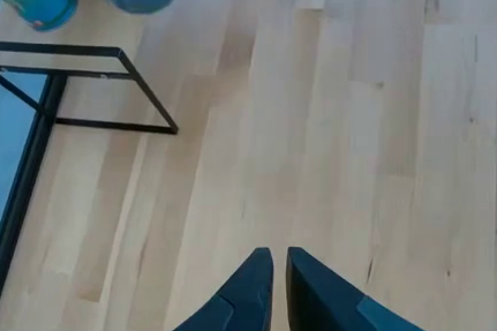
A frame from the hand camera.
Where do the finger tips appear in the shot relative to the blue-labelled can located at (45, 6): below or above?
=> Below.
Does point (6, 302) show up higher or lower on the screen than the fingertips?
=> Lower.
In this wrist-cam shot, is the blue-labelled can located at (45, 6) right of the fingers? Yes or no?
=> No.
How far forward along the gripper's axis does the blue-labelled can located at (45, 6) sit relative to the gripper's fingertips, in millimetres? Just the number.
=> 349
